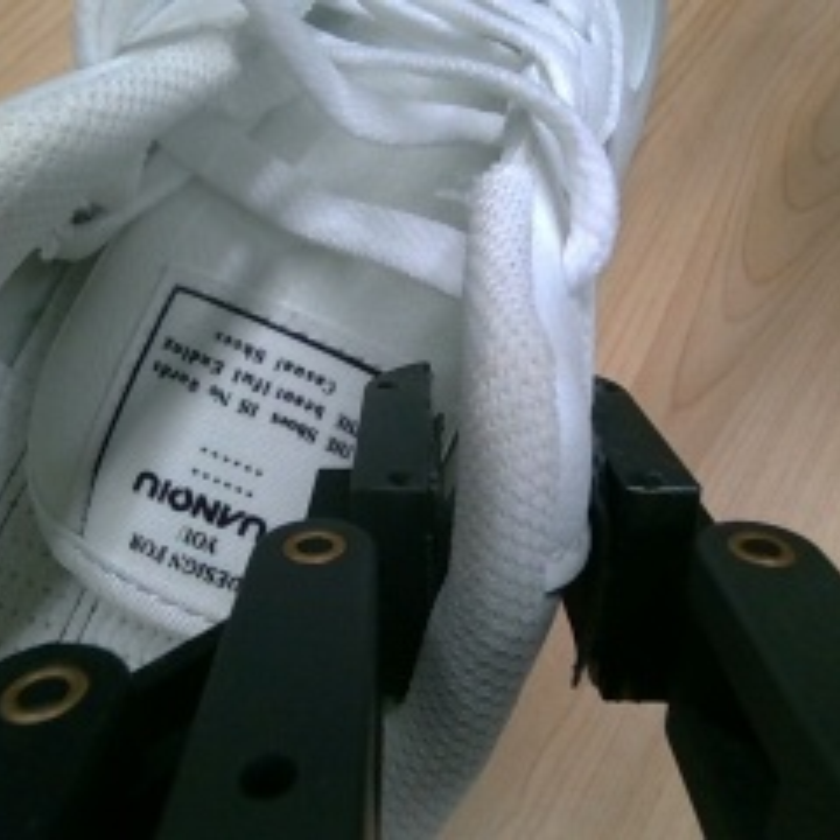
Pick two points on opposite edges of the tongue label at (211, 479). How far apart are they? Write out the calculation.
Real size ≈ 3.8 cm
Opposite edges: (161, 592), (280, 327)
Size in the image = √((280 - 161)² + (592 - 327)²) = 290 px
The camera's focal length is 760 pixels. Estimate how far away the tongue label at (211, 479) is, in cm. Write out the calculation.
Distance from the camera = focal length · real size / size in the image = 760 · 3.8 / 290 = 10.0 cm
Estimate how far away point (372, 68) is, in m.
0.107
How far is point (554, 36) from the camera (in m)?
0.112
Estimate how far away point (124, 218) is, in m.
0.103
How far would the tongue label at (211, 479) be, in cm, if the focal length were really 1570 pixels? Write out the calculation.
Distance from the camera = focal length · real size / size in the image = 1570 · 3.8 / 290 = 20.6 cm
